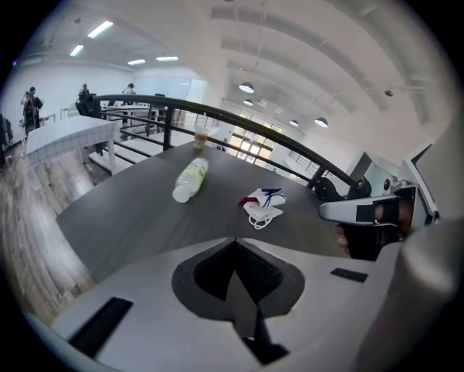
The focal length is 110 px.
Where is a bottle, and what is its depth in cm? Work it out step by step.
Location: (191, 179)
Endpoints: (181, 172), (200, 186)
Size in pixels = sqrt((200 - 181)^2 + (186 - 172)^2) = 24 px
Real size ≈ 6.4 cm
Distance = focal length * real size / size in pixels = 110 * 6.4 / 24 = 29.3 cm
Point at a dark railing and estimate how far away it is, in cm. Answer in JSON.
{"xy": [168, 120], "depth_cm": 77.8}
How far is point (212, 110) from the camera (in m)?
0.702
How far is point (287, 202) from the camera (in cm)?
47.9
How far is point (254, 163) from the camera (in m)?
0.774
